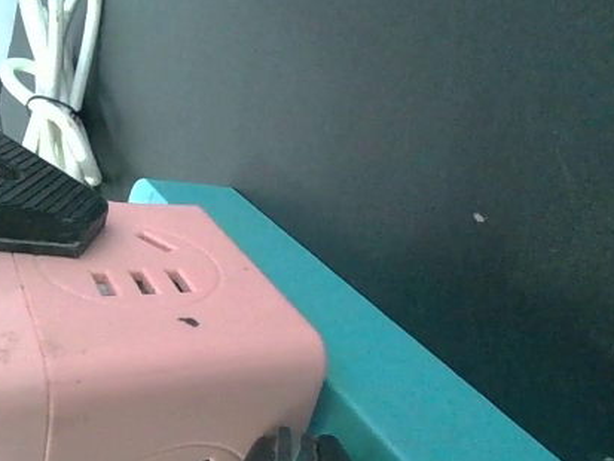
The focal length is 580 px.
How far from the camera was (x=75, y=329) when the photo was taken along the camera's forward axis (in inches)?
2.95

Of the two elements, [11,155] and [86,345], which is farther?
[11,155]

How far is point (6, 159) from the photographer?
9.8cm

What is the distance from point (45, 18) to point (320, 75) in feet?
0.76

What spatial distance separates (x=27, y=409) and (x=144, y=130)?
8.47 inches

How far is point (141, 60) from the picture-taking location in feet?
0.90

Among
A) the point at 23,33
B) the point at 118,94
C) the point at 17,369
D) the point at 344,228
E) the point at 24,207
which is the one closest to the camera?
the point at 17,369

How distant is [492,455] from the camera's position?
0.289 feet

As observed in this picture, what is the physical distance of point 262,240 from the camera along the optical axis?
0.14 metres

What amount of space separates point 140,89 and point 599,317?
0.23 meters

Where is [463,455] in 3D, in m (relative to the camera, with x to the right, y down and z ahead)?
(0.023, 0.034, 0.086)

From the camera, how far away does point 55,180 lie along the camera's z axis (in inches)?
3.88

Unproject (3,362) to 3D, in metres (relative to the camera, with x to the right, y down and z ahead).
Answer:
(-0.035, 0.015, 0.065)

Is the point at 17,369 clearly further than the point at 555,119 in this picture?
No

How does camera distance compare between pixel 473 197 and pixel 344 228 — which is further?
pixel 344 228

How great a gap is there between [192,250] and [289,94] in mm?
81

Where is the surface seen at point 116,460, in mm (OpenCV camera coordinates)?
(-25, 30, 73)

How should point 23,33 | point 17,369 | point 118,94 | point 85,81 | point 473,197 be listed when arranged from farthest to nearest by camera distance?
point 23,33
point 85,81
point 118,94
point 473,197
point 17,369

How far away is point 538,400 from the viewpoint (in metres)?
0.10

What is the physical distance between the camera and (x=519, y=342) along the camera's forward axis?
10.8cm

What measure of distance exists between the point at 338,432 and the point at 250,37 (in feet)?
0.47

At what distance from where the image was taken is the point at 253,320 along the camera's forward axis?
0.09 meters
